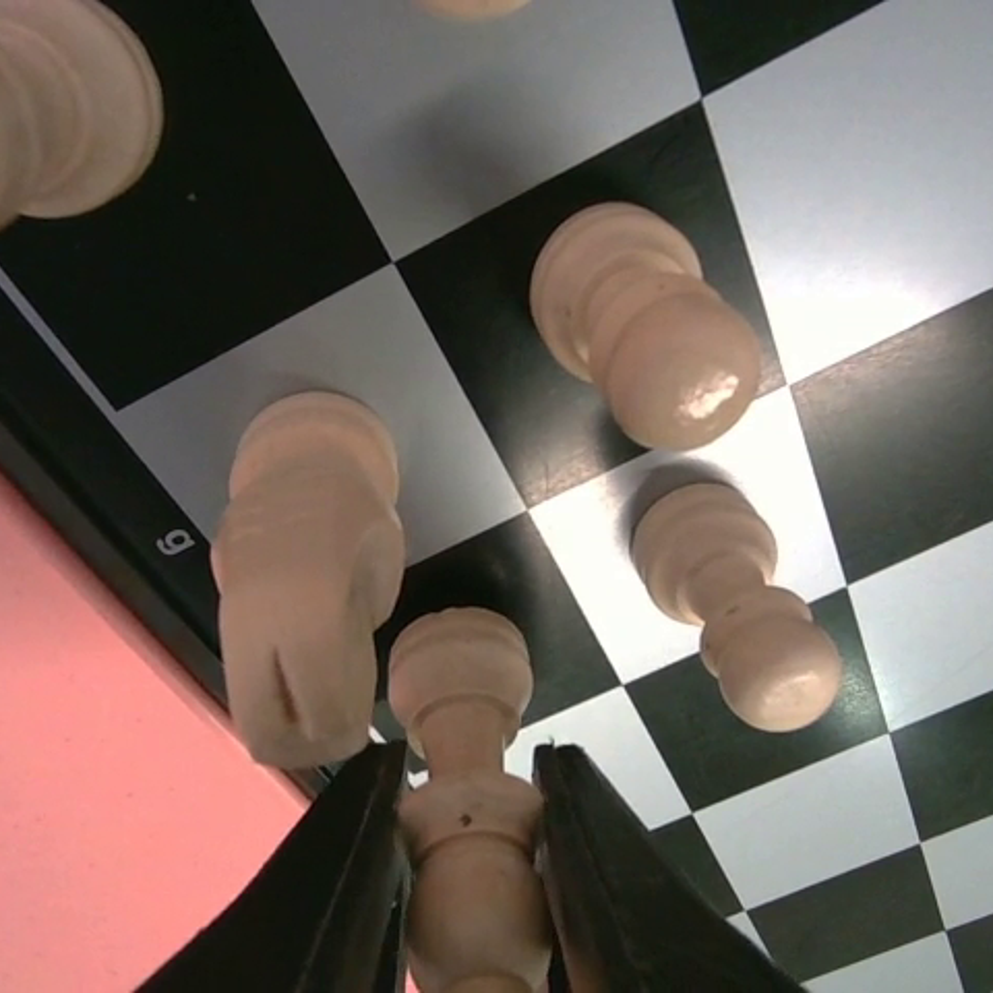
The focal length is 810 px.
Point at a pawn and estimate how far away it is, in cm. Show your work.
Pixel: (706, 553)
Edge pixels: (666, 496), (814, 718)
Size in pixels = √((814 - 666)² + (718 - 496)²) = 267 px
Actual size ≈ 2.9 cm
Depth = focal length × actual size / size in pixels = 810 × 2.9 / 267 = 8.8 cm
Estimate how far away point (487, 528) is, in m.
0.093
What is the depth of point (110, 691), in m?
0.116
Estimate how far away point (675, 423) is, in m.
0.058
